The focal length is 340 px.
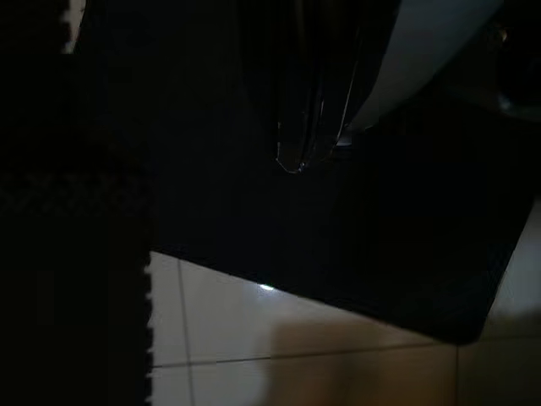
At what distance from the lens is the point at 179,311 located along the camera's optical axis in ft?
2.082

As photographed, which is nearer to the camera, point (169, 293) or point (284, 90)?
point (284, 90)

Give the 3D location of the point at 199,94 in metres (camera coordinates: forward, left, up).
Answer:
(0.597, 0.129, 0.201)

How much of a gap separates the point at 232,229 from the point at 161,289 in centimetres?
17.6

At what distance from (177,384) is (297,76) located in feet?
2.344

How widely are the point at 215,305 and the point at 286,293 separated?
0.446 ft

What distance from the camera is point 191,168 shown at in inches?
23.89

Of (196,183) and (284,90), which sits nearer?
(284,90)

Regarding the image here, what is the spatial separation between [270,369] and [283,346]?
0.053 meters

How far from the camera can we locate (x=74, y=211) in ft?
1.611

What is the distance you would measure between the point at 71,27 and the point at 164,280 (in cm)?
49.3

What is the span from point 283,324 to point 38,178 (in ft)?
1.561

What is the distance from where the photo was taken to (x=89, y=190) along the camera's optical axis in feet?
1.674

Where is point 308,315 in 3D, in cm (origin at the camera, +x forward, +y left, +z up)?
(65.1, -7.0, -21.0)

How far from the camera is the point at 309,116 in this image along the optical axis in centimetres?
7.8

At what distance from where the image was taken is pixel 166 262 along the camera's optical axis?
623 mm

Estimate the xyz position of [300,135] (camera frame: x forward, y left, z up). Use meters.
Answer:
(0.085, -0.007, 0.018)

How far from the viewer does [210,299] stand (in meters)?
0.637

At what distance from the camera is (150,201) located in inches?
23.84

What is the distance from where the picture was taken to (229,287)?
637 mm
